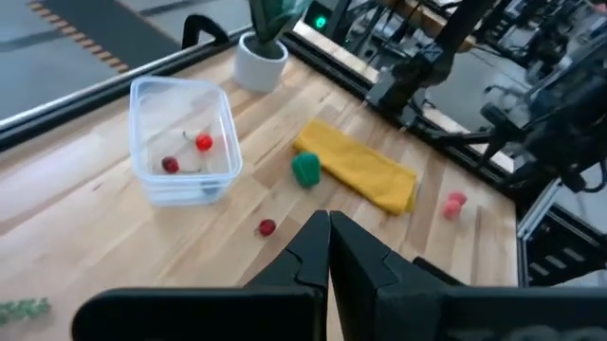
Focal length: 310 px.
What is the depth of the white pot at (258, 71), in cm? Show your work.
Real size ≈ 9.0 cm
Edge pixels: (236, 56), (282, 72)
Size in the image = √((282 − 236)² + (72 − 56)²) = 49 px
Distance from the camera = focal length × real size ÷ size in the image = 310 × 9.0 ÷ 49 = 56.9 cm
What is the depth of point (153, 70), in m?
0.53
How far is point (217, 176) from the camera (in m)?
0.35
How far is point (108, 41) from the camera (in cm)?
177.7
